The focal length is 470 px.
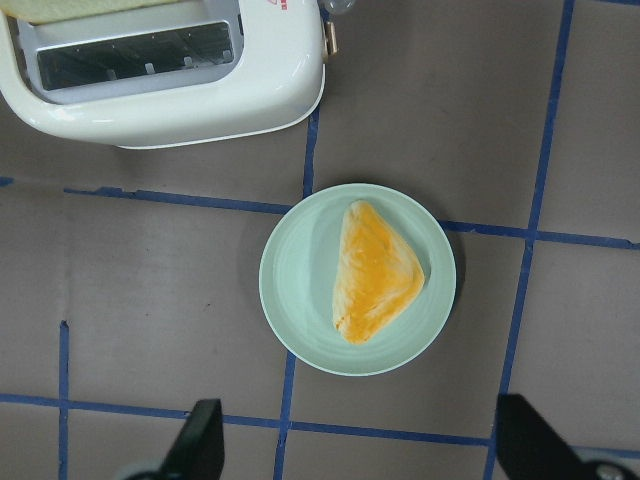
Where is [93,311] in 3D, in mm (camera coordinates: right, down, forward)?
(-244, 76, 496)

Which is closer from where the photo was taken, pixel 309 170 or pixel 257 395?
pixel 309 170

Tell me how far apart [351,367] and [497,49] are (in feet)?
1.160

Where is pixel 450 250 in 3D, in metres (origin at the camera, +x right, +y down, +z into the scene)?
(0.127, 0.010, 0.461)

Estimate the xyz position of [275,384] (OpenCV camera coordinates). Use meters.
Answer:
(-0.051, 0.158, 0.510)

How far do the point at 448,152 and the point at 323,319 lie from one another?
215 mm

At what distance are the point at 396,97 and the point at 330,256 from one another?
17.3cm

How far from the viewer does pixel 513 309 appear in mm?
498

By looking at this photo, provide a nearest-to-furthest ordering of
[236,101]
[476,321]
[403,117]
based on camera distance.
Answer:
[236,101]
[403,117]
[476,321]

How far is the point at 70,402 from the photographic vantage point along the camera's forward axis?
512 millimetres

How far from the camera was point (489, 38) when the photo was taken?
1.495 feet

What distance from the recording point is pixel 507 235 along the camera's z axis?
0.486 meters

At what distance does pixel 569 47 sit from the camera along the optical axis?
45.7 cm

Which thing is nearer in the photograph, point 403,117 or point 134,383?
point 403,117

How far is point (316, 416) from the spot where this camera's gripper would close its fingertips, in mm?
382

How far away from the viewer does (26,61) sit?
307 mm

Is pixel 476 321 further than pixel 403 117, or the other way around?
pixel 476 321

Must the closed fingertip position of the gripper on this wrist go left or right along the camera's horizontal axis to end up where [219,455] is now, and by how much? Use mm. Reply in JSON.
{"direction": "left", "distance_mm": 44}

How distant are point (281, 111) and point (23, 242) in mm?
324

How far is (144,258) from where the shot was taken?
48.8cm

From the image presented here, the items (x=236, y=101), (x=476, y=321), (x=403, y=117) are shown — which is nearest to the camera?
(x=236, y=101)

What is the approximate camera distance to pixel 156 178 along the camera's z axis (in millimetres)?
475

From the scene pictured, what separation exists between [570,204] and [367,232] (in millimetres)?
219

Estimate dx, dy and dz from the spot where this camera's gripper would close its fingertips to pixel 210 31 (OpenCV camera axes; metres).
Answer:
(-0.086, -0.197, 0.151)

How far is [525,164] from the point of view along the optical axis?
475 millimetres

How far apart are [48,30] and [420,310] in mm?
397

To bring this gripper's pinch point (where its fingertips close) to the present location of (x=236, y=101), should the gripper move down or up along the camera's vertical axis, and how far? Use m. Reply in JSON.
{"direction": "up", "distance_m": 0.150}
